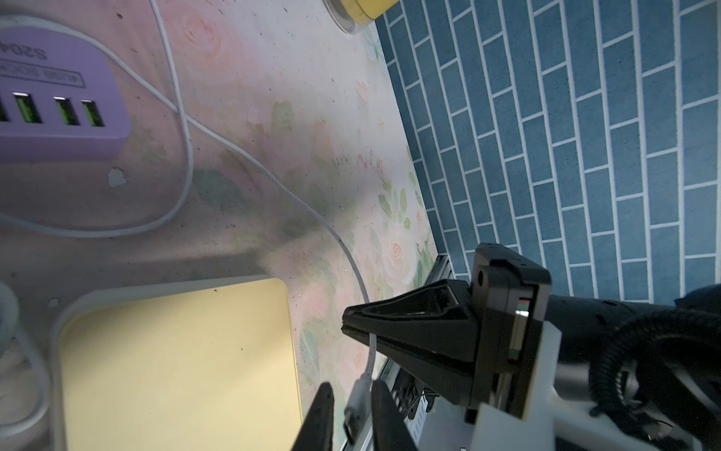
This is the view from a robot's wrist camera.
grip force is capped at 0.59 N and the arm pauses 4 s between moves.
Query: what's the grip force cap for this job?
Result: the grip force is capped at 0.59 N.
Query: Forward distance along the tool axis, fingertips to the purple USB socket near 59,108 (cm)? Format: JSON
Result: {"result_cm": 7.5}
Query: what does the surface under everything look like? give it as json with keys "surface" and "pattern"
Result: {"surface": "tabletop or table covering", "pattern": "floral"}
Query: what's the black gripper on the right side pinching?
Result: it's pinching a thin pale cable.
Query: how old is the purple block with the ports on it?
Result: can't tell from the photo
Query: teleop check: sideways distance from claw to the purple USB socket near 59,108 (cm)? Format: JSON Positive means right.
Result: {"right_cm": -14.2}
